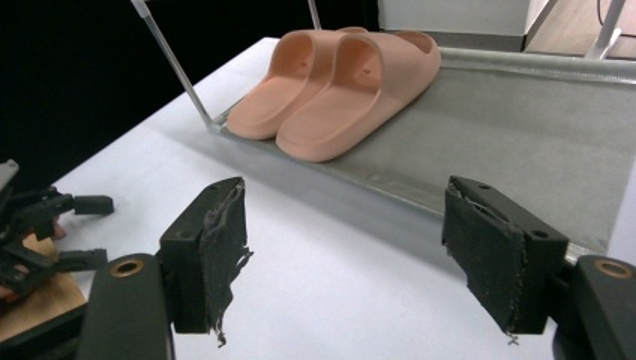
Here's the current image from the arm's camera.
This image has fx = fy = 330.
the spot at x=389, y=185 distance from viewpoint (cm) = 30.7
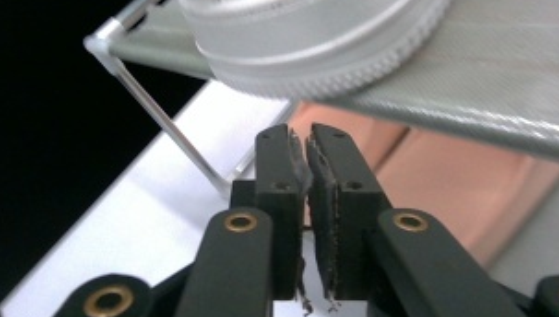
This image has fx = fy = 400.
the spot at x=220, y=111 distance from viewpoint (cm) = 48.1
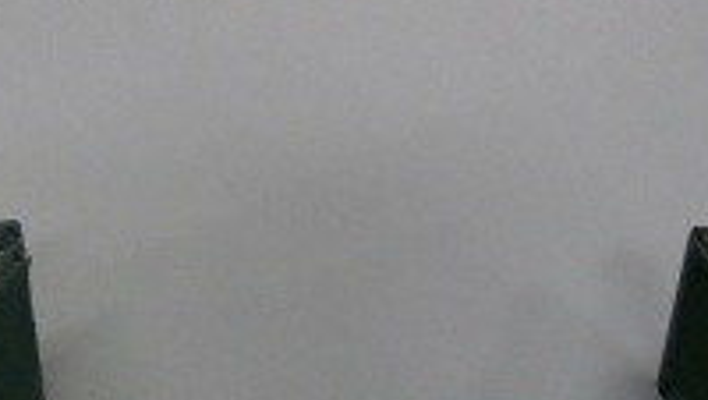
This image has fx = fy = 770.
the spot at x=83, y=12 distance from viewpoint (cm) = 14.7
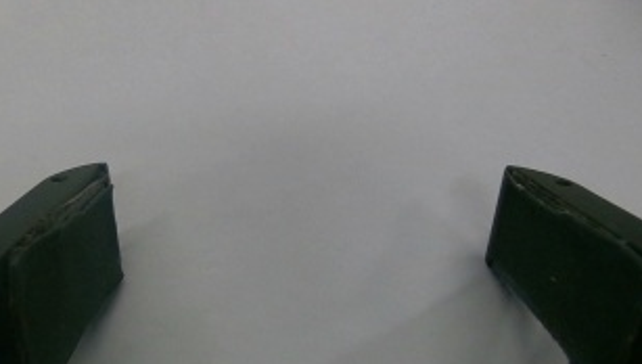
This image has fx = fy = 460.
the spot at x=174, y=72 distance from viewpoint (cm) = 13.5
